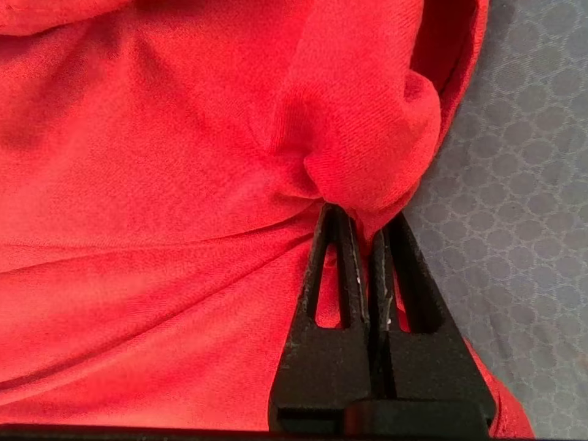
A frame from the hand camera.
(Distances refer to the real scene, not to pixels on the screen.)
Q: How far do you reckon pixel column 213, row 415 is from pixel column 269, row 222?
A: The distance separating pixel column 213, row 415 and pixel column 269, row 222 is roughly 0.080 m.
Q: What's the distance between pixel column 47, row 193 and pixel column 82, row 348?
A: The distance separating pixel column 47, row 193 and pixel column 82, row 348 is roughly 0.061 m.
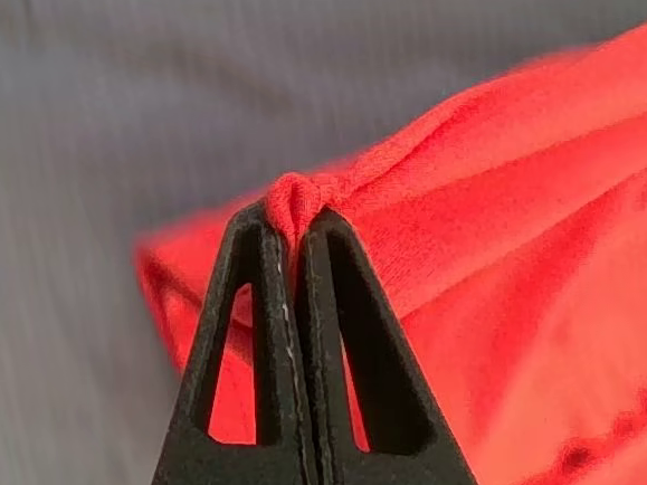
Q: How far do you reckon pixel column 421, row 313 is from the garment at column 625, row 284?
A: The distance separating pixel column 421, row 313 and the garment at column 625, row 284 is roughly 0.090 m.
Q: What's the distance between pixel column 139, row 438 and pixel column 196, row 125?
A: The distance separating pixel column 139, row 438 and pixel column 196, row 125 is roughly 0.087 m.
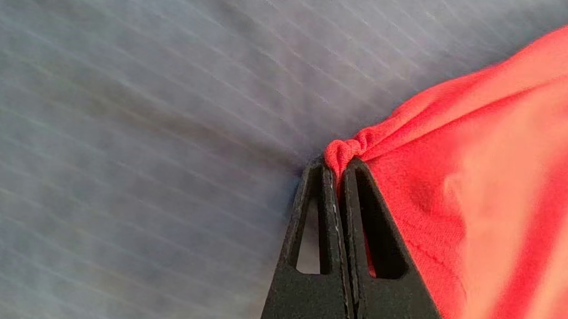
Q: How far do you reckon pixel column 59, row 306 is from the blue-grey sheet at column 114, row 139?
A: The distance separating pixel column 59, row 306 and the blue-grey sheet at column 114, row 139 is roughly 0.048 m.
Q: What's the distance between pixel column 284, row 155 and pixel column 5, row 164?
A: The distance separating pixel column 284, row 155 and pixel column 5, row 164 is roughly 0.072 m.
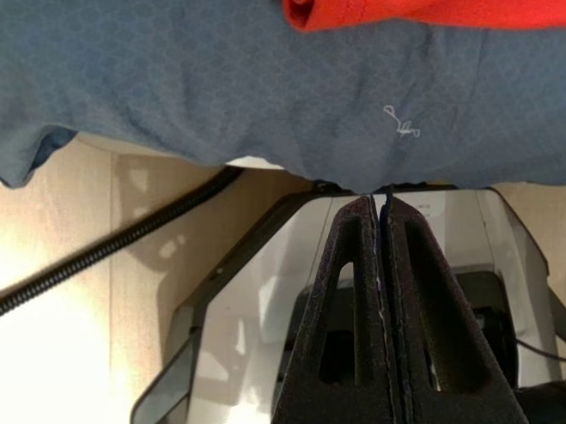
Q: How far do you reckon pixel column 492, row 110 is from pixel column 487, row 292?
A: The distance separating pixel column 492, row 110 and pixel column 487, row 292 is roughly 0.409 m.
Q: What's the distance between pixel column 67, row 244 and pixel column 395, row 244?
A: The distance separating pixel column 67, row 244 and pixel column 395, row 244 is roughly 0.692 m.
